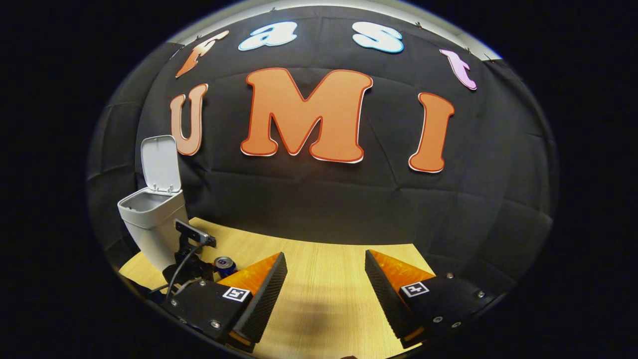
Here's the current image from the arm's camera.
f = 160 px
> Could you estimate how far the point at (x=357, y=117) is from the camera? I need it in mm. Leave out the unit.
385
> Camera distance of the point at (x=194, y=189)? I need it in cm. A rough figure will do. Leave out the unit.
52
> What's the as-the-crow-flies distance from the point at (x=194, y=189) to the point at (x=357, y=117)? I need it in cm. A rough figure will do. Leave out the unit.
68
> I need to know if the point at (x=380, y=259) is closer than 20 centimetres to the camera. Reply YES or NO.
YES
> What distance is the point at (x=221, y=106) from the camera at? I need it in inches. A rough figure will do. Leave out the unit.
15
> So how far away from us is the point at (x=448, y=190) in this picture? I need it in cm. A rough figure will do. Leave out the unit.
47
